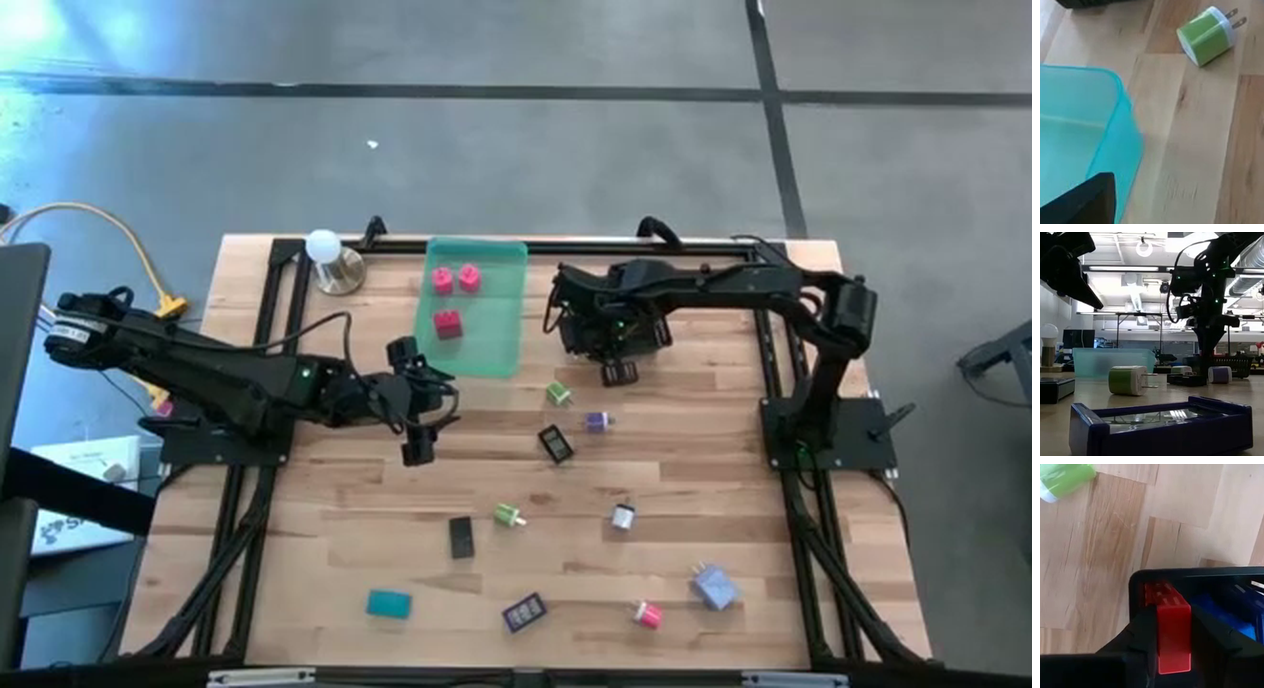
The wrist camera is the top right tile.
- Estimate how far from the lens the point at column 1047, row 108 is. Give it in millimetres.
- 320 millimetres
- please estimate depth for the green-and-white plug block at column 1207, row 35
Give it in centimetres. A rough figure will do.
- 29 centimetres
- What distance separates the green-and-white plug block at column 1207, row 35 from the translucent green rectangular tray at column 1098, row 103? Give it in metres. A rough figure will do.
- 0.09 metres
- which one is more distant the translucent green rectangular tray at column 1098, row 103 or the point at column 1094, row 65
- The point at column 1094, row 65
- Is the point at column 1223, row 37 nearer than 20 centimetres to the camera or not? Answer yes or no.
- No
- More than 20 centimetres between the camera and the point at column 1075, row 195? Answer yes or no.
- No
